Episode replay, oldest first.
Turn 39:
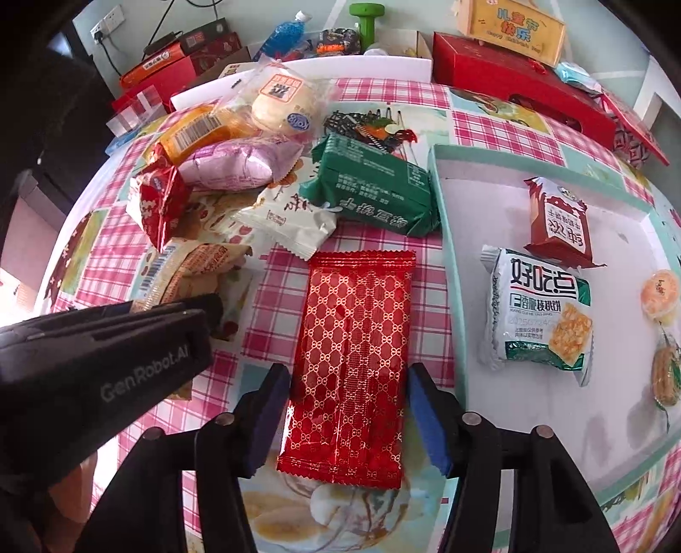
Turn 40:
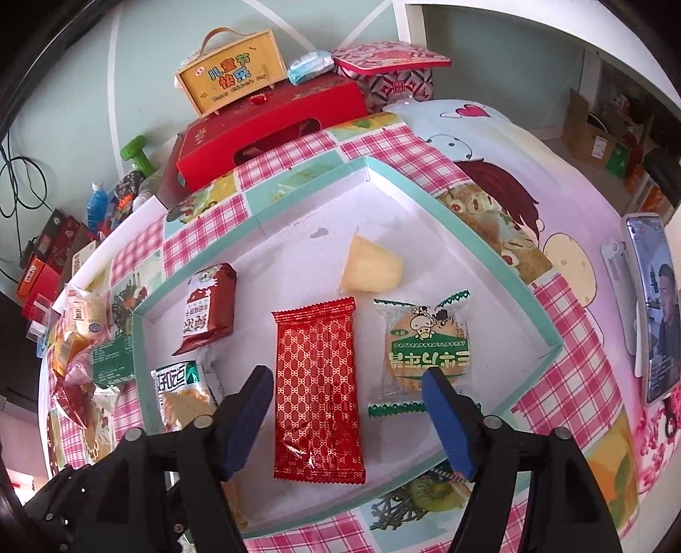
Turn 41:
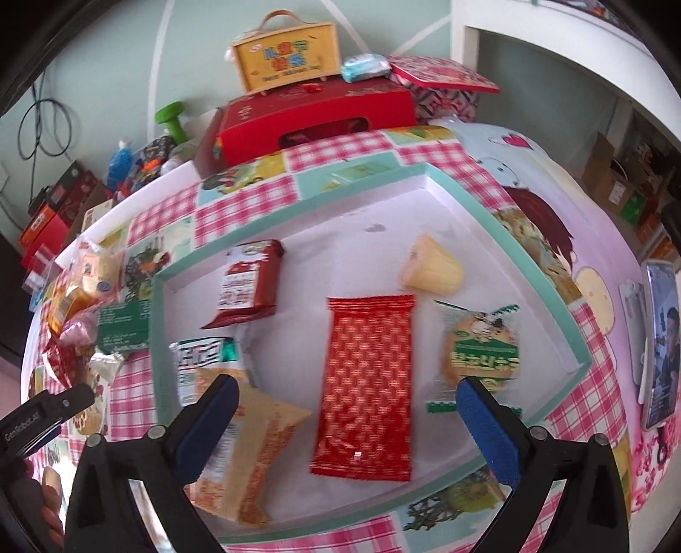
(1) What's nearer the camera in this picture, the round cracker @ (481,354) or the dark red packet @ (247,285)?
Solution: The round cracker.
